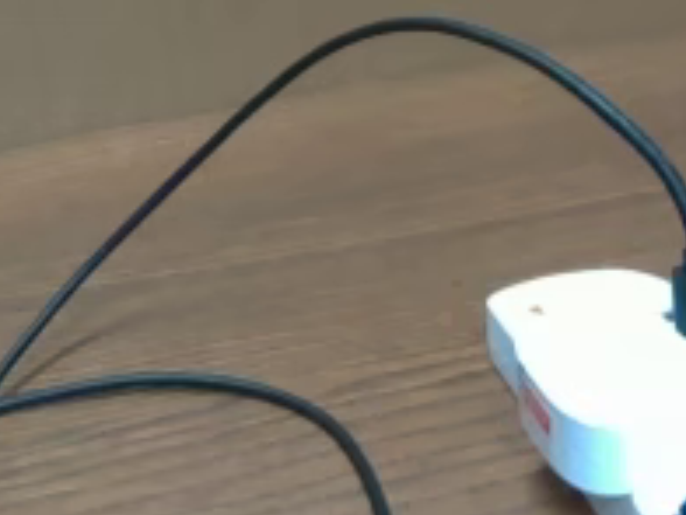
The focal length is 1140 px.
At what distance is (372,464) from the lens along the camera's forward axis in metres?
0.38

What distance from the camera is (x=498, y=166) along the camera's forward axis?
547 mm

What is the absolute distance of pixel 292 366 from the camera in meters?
0.43

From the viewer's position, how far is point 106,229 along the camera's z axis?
527mm

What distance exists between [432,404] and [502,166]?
174 millimetres

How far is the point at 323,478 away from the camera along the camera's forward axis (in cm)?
37.6

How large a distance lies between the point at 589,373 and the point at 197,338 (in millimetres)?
168

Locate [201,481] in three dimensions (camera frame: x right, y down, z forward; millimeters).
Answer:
(-47, 73, 376)

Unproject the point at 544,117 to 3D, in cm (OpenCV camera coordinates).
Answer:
(9.5, -7.0, 58.7)

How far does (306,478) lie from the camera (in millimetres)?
376

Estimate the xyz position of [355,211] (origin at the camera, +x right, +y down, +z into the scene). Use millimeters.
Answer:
(3, -21, 522)

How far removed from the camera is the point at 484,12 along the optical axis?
0.65m

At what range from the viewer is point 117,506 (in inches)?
14.49

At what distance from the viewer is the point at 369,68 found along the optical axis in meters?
0.64
